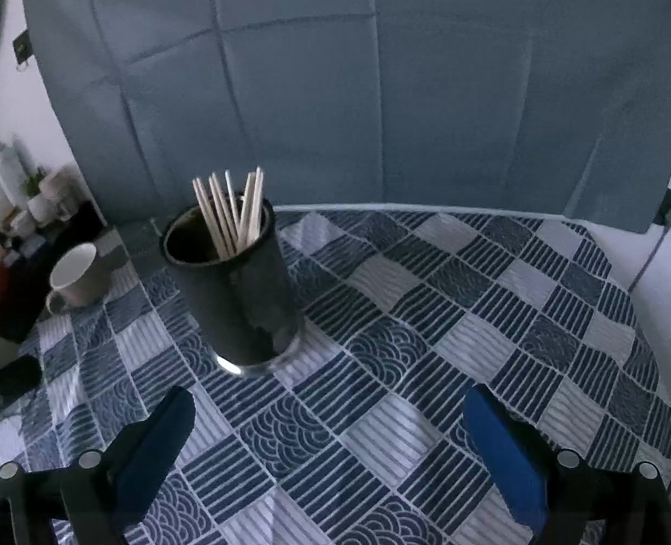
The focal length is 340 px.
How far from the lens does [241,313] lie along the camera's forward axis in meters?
0.29

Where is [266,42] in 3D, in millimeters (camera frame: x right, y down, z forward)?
(-88, -311, 366)

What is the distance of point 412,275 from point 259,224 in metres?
0.23

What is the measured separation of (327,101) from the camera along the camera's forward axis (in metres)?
0.43

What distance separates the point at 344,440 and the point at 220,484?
0.431ft

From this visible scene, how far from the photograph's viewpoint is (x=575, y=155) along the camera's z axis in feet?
1.37

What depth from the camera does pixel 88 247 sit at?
17.62 inches

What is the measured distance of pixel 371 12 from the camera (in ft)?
1.07

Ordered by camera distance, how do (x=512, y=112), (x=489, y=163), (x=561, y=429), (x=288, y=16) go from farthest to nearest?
(x=489, y=163) → (x=512, y=112) → (x=288, y=16) → (x=561, y=429)

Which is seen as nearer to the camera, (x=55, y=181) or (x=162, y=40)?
(x=162, y=40)

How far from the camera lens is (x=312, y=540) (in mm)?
225

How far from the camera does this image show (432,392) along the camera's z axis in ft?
1.06

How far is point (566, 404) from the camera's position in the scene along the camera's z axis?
29.0 cm

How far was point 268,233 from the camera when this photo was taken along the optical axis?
27.1cm

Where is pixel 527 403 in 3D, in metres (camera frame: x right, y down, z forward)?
(0.211, 0.139, 0.301)

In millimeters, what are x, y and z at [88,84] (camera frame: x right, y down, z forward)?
(-417, -336, 390)

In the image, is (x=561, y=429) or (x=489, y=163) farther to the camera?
(x=489, y=163)

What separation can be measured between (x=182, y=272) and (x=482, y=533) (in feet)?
1.16

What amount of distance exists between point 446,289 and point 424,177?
0.613 feet

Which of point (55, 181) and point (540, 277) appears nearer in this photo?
point (540, 277)

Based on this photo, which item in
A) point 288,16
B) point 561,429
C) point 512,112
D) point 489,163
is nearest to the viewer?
point 561,429

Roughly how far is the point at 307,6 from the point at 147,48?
246 millimetres

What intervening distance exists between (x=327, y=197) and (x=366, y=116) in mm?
158
